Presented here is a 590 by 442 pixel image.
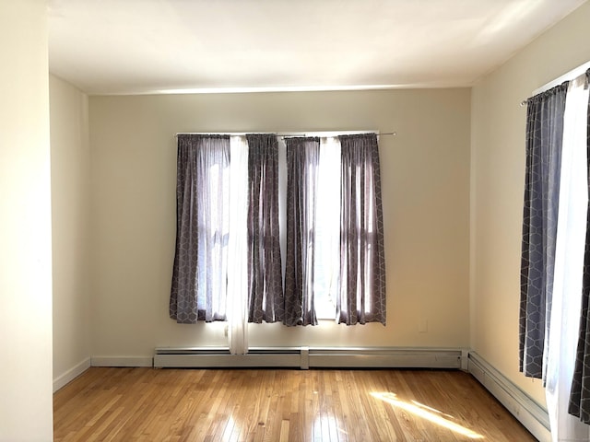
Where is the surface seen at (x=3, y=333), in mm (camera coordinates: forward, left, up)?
(2035, 1327, -513)

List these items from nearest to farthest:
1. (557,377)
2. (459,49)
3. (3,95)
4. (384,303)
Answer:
(3,95) → (557,377) → (459,49) → (384,303)

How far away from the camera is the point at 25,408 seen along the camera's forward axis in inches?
86.2

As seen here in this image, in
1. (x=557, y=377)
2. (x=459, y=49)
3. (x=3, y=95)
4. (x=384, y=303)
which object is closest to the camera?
(x=3, y=95)

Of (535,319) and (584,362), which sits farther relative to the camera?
(535,319)

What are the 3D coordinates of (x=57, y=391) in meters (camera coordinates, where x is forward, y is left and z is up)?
(3.79, 2.01, -1.45)

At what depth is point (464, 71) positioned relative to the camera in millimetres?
3748

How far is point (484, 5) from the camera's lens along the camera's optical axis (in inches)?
98.9

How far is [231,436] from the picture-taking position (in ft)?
9.84

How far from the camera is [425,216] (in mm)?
4266

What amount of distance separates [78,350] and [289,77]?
316cm

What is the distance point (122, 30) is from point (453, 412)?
3.51 metres

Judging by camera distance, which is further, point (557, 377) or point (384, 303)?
point (384, 303)

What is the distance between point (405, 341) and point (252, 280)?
5.17 ft

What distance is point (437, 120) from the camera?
13.9ft

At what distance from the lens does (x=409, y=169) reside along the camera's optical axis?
14.0ft

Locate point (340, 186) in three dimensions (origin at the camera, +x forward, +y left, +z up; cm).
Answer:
(420, -43, 32)

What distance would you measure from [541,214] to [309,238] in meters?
2.00

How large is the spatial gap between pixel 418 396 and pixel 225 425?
1.57 m

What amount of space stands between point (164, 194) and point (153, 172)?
0.24 meters

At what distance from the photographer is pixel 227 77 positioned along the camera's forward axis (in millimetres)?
3865

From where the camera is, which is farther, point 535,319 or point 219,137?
point 219,137

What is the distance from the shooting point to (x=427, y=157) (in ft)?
14.0
